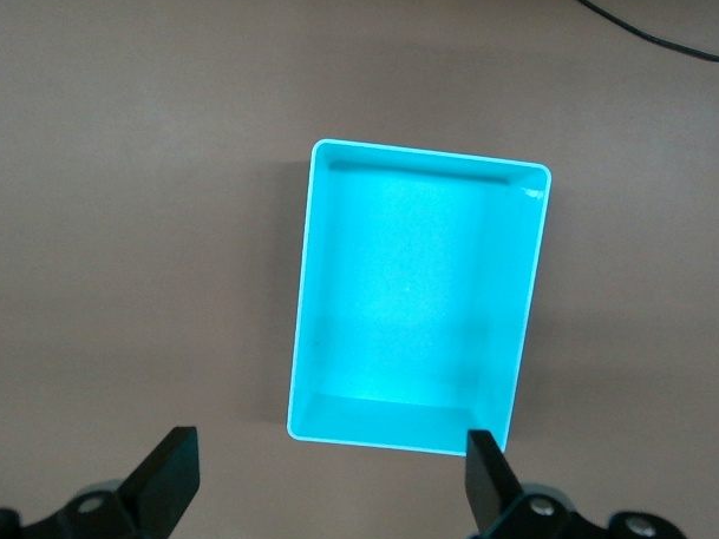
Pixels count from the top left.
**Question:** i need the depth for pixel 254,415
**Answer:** 59.3 centimeters

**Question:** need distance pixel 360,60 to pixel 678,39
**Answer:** 36.9 centimeters

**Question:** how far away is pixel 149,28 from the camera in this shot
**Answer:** 52.7 centimeters

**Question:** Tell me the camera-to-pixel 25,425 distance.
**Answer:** 59.9 centimeters

